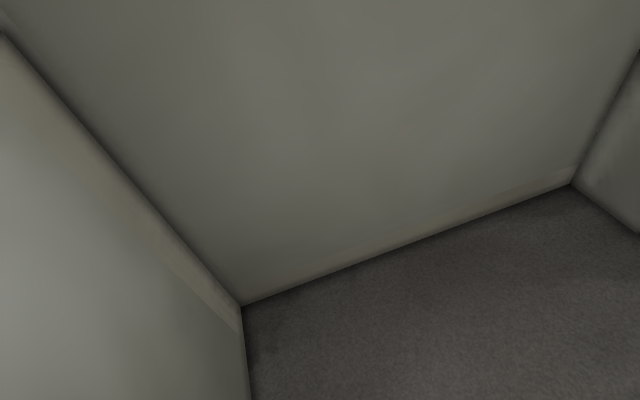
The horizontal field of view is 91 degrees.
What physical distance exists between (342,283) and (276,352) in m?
0.24

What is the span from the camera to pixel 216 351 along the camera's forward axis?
0.62m

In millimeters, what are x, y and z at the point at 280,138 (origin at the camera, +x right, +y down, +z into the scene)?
(-70, -109, 559)

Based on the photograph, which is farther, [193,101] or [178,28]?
[193,101]

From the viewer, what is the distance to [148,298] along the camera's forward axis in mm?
459

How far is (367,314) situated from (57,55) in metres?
0.76

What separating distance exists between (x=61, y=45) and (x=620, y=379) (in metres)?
1.07

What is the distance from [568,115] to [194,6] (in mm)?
818

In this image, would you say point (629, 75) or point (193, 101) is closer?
point (193, 101)

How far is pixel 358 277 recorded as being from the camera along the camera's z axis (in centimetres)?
87.3

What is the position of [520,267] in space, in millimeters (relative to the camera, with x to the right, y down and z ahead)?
(511, 172, 804)

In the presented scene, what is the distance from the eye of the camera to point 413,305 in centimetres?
79.1

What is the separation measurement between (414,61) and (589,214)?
72.3cm

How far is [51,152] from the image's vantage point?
1.215 ft

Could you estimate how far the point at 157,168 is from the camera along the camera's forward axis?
1.736 ft

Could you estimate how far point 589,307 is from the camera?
71.1cm

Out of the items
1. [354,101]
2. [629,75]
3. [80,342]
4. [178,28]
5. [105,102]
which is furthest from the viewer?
[629,75]

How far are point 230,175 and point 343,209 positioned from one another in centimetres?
27.5

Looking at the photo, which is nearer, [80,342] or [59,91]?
[80,342]

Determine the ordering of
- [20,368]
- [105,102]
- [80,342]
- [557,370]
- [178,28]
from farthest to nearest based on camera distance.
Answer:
1. [557,370]
2. [105,102]
3. [178,28]
4. [80,342]
5. [20,368]

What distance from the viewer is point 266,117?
1.721ft

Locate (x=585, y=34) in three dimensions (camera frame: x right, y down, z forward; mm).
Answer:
(504, -314, 599)

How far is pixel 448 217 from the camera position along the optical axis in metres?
0.88
